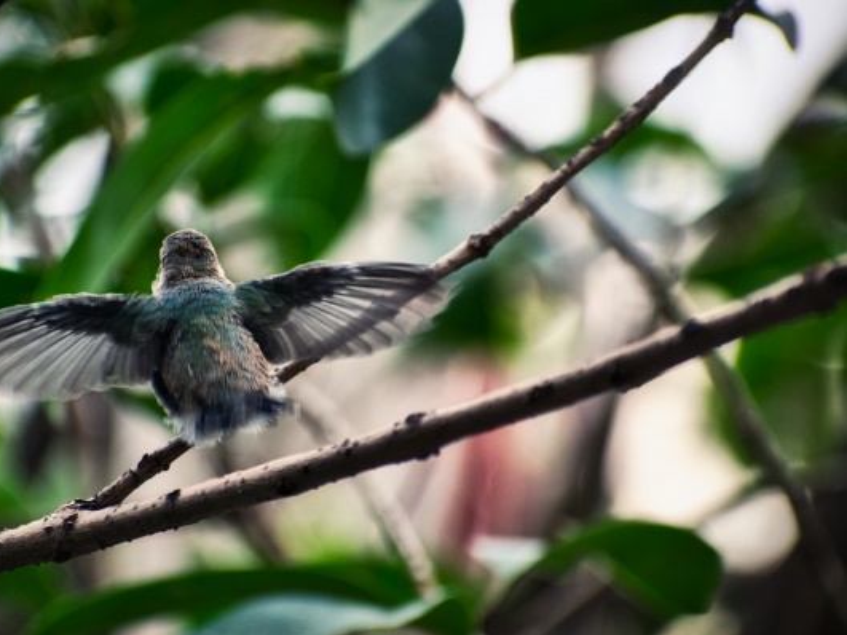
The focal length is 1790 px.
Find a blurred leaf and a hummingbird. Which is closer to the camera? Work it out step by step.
Blurred leaf: pixel (209, 595), depth ≈ 45.9 cm
Hummingbird: pixel (196, 334), depth ≈ 34.4 cm
Comparison: 34.4 < 45.9
Closer: hummingbird
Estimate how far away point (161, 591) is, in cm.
45.0
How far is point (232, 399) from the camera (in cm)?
33.4
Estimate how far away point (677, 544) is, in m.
0.435
